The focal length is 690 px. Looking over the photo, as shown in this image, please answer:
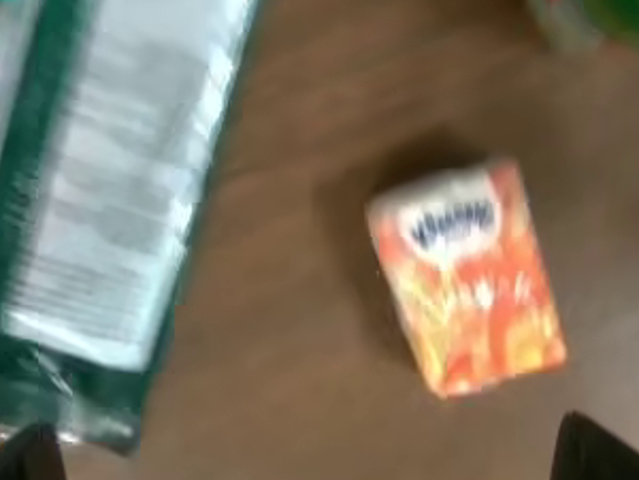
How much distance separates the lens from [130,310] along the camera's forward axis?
25.4 centimetres

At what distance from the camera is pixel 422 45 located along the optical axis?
9.79 inches

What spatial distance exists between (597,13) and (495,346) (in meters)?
0.117

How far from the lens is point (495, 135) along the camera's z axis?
0.846 feet

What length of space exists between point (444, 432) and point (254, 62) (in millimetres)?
165

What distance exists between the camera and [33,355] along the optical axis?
25.7cm

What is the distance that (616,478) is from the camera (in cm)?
7.9

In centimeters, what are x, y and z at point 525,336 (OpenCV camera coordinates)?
(7.3, 3.4, 24.8)

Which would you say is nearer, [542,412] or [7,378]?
[7,378]

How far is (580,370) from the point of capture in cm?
28.3

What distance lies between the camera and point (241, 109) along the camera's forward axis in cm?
25.0

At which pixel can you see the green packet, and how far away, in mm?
(35, 105), 233 mm

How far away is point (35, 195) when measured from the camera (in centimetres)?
24.1

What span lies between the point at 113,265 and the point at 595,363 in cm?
19.3

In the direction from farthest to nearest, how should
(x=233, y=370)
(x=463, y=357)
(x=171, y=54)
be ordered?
1. (x=233, y=370)
2. (x=463, y=357)
3. (x=171, y=54)

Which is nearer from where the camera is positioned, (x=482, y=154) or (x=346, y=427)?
(x=482, y=154)

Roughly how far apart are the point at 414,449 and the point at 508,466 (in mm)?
41

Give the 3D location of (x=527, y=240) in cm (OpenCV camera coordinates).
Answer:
(7.2, 0.0, 23.9)
